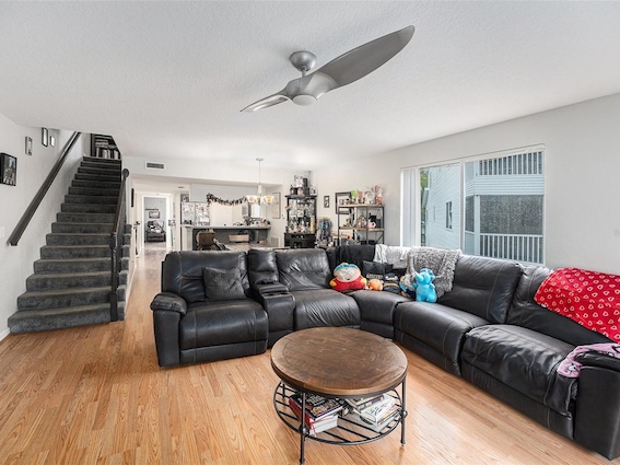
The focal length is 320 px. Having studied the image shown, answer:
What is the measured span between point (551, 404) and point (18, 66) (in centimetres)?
430

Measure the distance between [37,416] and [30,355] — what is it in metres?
1.26

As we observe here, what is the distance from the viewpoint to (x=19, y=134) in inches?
149

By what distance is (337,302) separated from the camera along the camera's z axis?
3470mm

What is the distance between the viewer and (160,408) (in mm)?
2195

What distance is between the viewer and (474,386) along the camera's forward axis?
258 cm

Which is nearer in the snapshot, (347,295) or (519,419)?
(519,419)

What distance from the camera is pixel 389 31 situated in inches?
75.5

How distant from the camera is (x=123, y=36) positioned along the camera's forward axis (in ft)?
6.38

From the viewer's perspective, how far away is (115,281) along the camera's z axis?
13.3 ft

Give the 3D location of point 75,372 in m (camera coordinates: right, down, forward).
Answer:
(-1.99, 1.19, 2.68)

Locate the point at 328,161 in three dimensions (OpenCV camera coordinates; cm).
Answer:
(37, -142, 639)

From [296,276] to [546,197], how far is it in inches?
112

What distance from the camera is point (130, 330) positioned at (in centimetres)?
370

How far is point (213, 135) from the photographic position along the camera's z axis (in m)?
4.34

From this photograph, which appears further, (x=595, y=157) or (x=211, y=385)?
(x=595, y=157)

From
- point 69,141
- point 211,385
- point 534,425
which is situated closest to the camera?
point 534,425

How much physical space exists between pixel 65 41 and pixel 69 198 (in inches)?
183

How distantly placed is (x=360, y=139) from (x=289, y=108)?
1.57m

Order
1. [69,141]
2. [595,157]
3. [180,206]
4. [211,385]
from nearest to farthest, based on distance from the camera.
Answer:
[211,385] < [595,157] < [69,141] < [180,206]

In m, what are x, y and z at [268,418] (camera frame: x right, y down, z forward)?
(-0.28, 1.23, 2.12)

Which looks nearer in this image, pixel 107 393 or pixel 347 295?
pixel 107 393

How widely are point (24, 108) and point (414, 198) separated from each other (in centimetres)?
502
